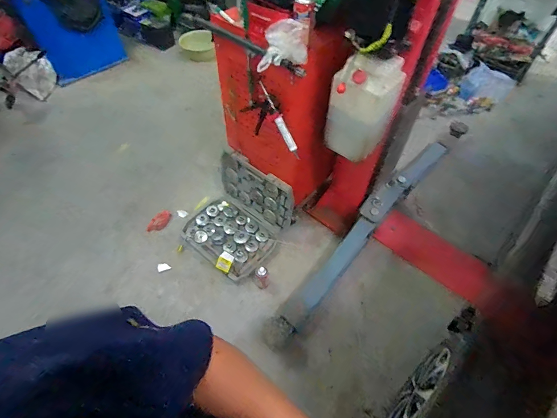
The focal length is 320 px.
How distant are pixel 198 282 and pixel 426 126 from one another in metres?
2.17

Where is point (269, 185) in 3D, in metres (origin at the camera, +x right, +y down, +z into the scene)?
(-0.046, -0.120, 1.661)

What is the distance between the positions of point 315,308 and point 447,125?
190.5cm

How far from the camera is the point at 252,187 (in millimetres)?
1761

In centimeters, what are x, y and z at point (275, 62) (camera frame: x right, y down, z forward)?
(-1.0, -45.4, 98.9)

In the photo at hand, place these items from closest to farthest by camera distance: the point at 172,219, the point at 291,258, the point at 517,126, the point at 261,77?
the point at 261,77, the point at 291,258, the point at 172,219, the point at 517,126

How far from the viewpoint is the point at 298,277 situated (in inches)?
65.97

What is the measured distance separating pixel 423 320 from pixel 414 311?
0.05m

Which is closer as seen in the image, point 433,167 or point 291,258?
point 291,258

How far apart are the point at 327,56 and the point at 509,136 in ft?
5.91

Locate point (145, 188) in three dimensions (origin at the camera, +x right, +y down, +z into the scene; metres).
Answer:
(-0.847, -0.129, 2.035)

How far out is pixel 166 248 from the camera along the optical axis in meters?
1.91

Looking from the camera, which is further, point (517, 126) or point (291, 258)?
point (517, 126)

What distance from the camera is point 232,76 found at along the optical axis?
4.519 ft

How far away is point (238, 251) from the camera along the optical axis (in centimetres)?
172.6

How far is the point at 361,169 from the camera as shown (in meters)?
1.81

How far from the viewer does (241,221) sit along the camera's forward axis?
1847mm

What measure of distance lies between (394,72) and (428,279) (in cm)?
106.8

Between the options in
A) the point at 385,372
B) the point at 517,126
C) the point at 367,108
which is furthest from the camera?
the point at 517,126

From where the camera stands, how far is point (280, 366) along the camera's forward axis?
1461mm

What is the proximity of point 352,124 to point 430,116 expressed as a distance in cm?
180.8

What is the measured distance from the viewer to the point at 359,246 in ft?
5.18

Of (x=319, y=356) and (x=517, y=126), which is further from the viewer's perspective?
(x=517, y=126)
